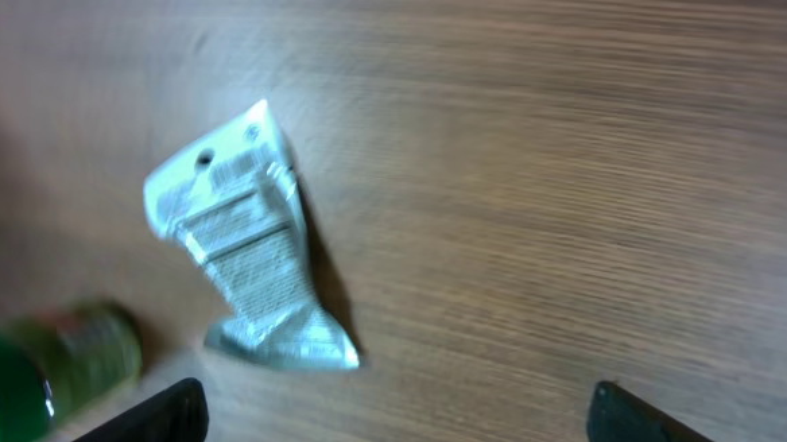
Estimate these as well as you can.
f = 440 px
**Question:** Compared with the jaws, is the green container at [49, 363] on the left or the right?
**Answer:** Left

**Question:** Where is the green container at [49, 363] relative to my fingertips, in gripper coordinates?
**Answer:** 0.171 m to the left; 0.071 m down; 0.094 m forward

